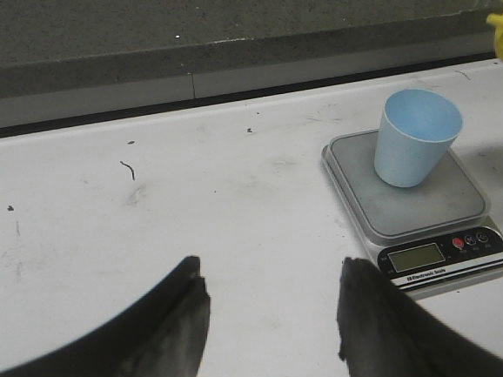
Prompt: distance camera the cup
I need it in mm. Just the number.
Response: 446

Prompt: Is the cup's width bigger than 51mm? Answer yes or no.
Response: yes

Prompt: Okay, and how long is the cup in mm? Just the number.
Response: 99

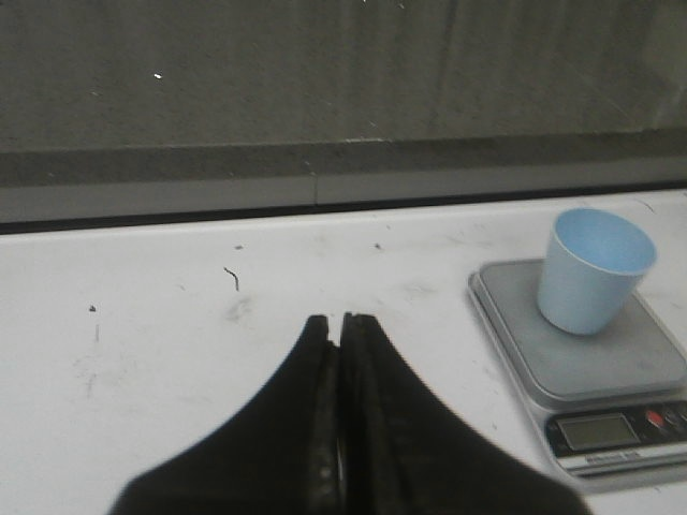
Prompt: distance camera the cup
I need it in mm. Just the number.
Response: 442

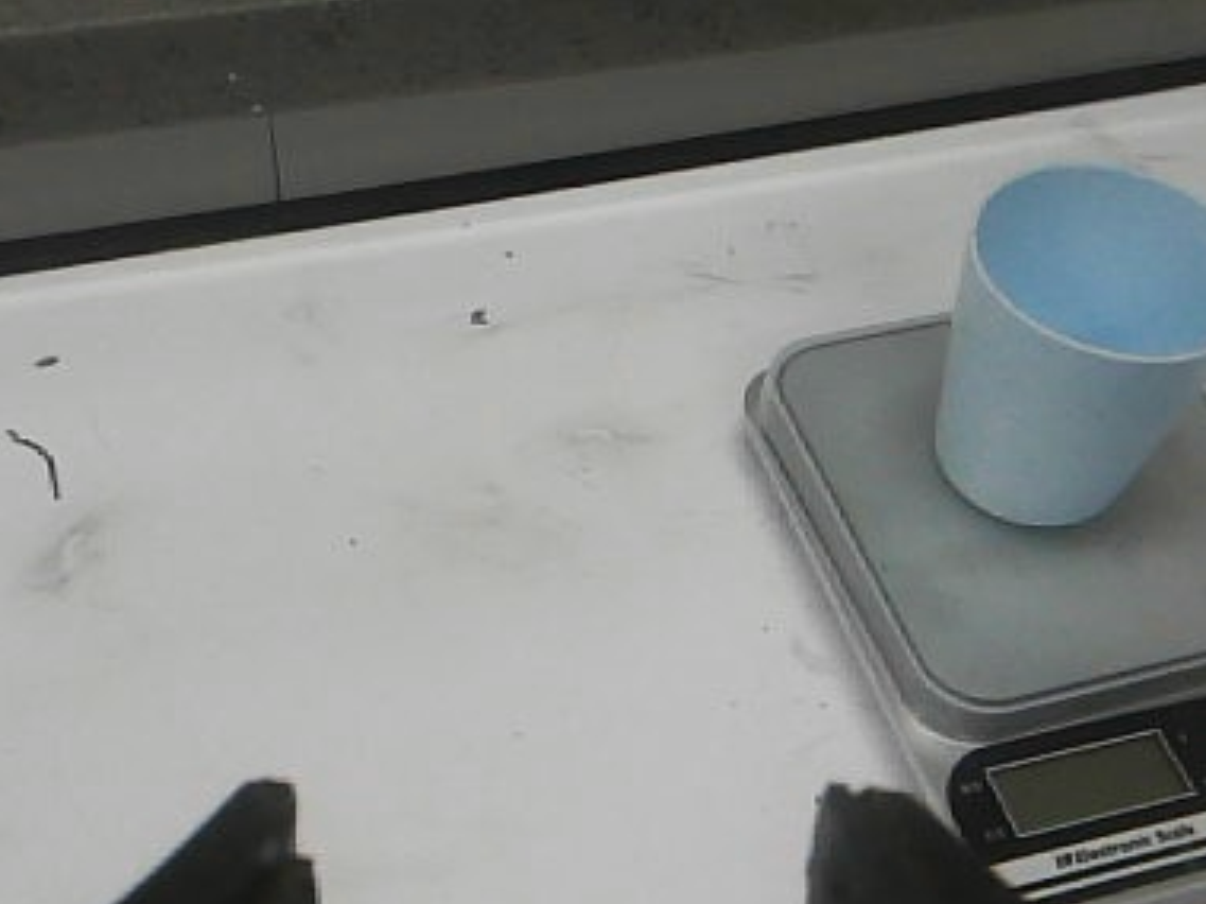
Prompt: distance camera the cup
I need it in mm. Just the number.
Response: 447

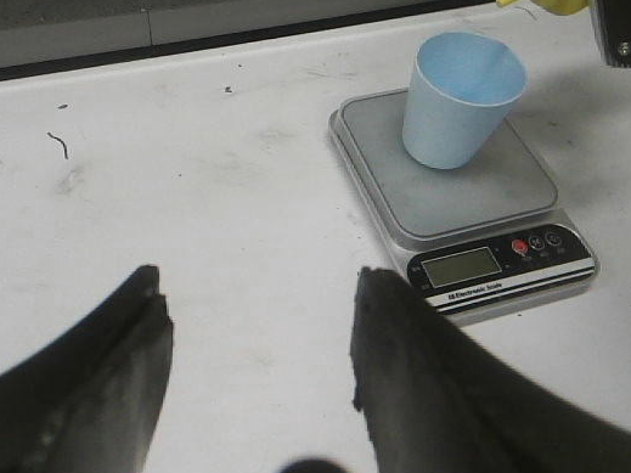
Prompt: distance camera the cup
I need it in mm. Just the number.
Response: 450

